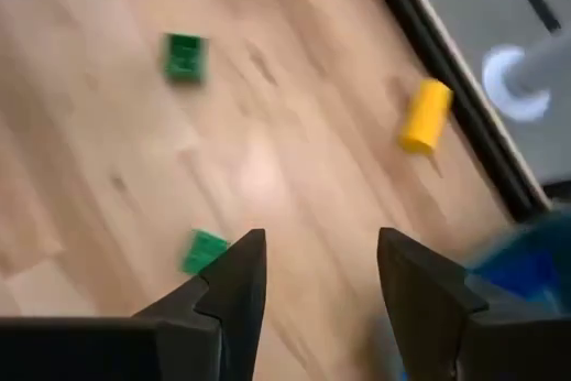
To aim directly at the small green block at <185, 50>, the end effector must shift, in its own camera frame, up.
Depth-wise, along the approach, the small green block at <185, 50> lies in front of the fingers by 8 in.
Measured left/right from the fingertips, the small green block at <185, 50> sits 4 in to the left.
